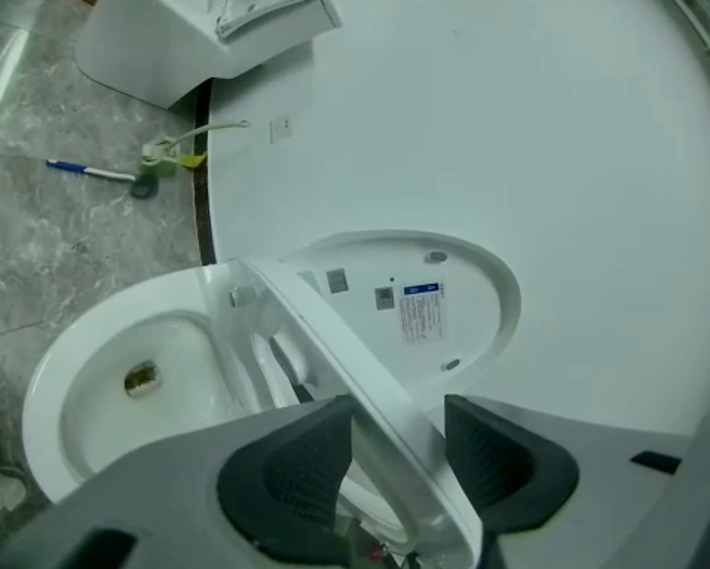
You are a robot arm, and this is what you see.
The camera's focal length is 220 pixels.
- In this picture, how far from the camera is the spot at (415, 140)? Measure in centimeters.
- 51.7 cm.
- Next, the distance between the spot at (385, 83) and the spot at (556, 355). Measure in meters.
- 0.929 m.
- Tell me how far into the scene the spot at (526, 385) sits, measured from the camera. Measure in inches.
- 19.3 in.
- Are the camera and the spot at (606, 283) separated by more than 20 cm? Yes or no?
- Yes.
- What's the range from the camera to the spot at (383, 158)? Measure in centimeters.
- 55.5 cm.
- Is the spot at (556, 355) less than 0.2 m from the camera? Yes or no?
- No.
